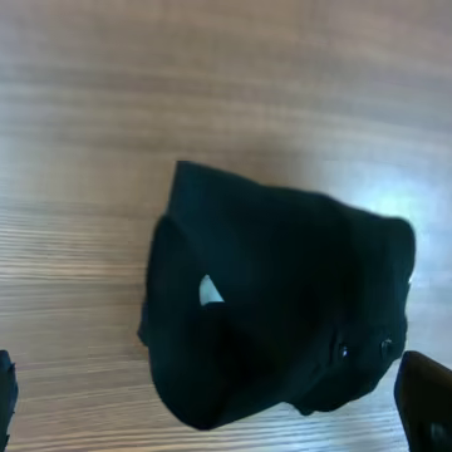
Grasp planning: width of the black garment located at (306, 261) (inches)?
~7.9 inches
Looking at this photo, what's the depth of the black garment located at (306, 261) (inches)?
~11.3 inches
